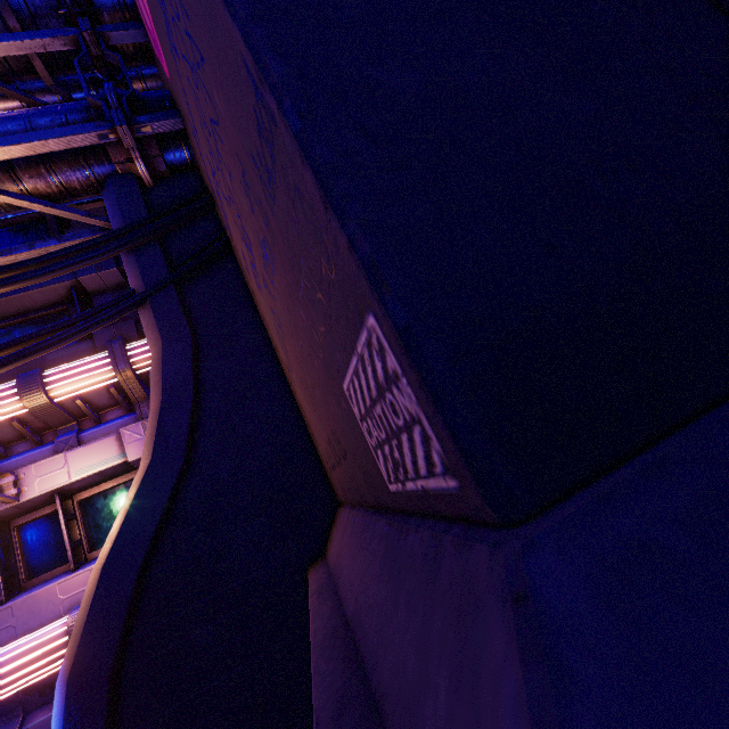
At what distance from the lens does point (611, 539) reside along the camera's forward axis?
2.65ft

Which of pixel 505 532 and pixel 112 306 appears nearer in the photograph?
pixel 505 532

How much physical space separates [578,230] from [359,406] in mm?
1156

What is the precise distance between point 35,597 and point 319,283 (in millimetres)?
9010

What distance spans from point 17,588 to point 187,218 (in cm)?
783

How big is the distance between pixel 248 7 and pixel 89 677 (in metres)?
5.92

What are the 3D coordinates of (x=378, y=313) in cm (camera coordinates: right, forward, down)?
(4, 112, -16)

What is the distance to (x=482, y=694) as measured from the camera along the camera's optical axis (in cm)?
75

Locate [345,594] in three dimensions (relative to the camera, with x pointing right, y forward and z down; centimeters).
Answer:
(-13, 253, 159)

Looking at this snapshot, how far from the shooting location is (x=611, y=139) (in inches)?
57.1

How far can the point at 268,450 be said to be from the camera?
5219 millimetres

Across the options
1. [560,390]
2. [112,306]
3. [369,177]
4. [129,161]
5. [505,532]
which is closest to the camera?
[505,532]

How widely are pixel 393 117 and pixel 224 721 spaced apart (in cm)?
595

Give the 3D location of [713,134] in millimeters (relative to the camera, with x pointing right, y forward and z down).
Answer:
(1502, 1568, -988)

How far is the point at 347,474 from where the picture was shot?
3148mm

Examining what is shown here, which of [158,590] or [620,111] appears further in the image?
[158,590]

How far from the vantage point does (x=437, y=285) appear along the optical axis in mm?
1085

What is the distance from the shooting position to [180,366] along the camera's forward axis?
520 cm

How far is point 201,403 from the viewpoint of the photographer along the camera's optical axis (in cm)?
530

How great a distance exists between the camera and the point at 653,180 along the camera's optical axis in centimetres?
140

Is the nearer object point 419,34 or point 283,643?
point 419,34

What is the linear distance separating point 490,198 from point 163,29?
14.8 ft

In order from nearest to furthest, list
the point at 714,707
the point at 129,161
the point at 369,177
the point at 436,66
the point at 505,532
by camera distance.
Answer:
the point at 714,707, the point at 505,532, the point at 369,177, the point at 436,66, the point at 129,161
